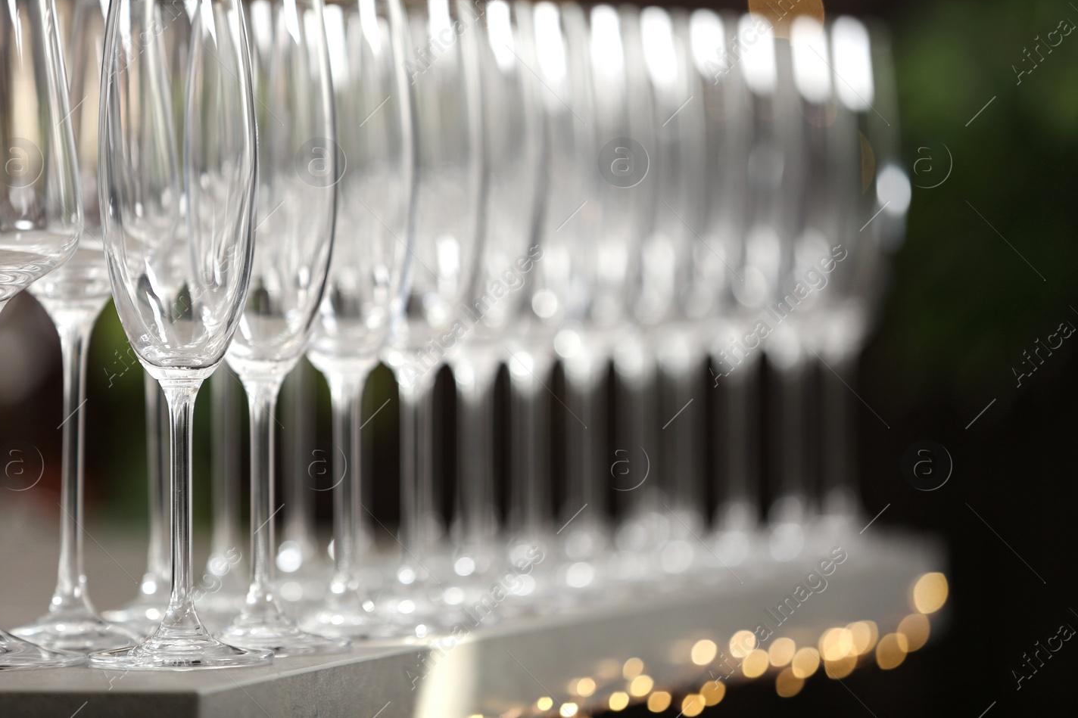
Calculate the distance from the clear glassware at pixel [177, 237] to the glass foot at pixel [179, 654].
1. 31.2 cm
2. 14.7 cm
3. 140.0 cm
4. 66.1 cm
2
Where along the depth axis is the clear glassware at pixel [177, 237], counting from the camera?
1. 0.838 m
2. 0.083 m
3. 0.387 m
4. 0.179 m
1
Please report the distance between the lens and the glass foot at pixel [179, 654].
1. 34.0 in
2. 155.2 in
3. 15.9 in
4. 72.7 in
1
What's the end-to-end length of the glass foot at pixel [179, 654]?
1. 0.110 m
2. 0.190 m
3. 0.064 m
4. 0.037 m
3
